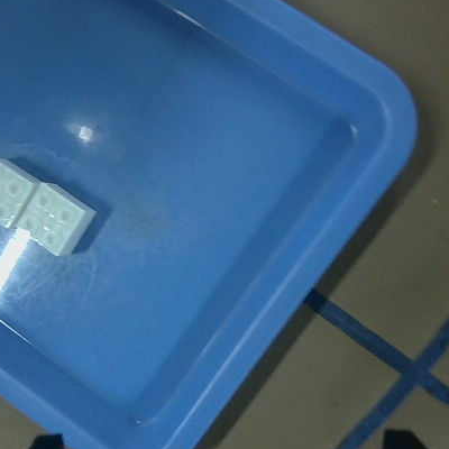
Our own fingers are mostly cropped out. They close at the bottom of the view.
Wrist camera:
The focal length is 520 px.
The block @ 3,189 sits 0.21 m from the gripper's fingertips.
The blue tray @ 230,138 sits 0.19 m from the gripper's fingertips.
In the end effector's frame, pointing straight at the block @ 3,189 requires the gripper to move up.
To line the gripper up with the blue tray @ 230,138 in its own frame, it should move 0.02 m to the right and 0.11 m up.
